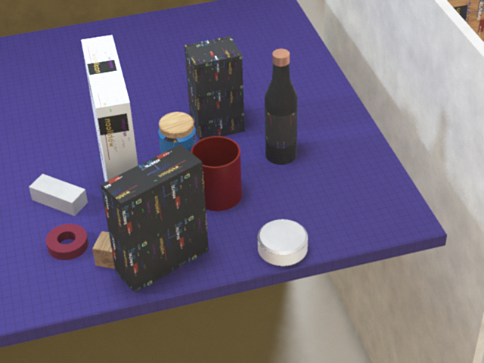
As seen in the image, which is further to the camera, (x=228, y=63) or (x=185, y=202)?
(x=228, y=63)

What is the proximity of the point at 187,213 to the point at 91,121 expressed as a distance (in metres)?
0.465

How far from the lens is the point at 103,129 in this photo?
1442 mm

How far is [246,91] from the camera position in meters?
1.954

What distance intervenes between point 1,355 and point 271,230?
1336 millimetres

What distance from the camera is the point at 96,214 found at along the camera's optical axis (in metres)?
1.683

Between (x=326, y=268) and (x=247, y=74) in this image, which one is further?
(x=247, y=74)

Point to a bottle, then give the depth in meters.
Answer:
[280,113], 1.691 meters

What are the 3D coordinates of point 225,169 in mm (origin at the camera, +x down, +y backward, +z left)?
(-22, -1620, 28)

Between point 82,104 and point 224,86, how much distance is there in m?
0.344

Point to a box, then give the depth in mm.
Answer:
(215, 87), 1760 mm

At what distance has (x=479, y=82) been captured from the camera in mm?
1606

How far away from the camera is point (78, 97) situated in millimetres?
1952

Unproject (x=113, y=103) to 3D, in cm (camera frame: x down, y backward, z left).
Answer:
(-11.9, -142.0, 19.5)

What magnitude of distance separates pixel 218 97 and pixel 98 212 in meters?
0.317

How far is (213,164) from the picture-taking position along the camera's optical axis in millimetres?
1717

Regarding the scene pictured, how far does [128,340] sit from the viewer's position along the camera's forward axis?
2.663m

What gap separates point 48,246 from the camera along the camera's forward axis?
1.597 meters

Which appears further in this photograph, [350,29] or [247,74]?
[350,29]
